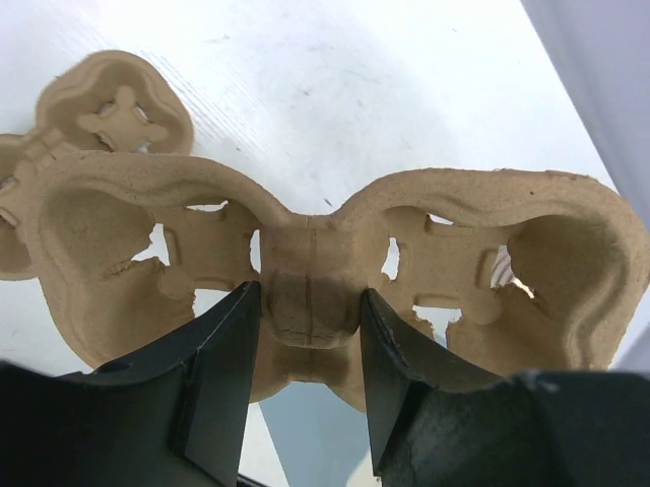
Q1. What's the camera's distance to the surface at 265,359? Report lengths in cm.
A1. 15.7cm

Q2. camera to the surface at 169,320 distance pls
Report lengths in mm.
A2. 180mm

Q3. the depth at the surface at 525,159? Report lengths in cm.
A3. 56.6cm

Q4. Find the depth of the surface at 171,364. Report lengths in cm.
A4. 7.4cm

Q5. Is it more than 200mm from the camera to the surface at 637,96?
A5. yep

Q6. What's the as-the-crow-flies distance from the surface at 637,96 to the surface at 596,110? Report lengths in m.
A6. 0.063m

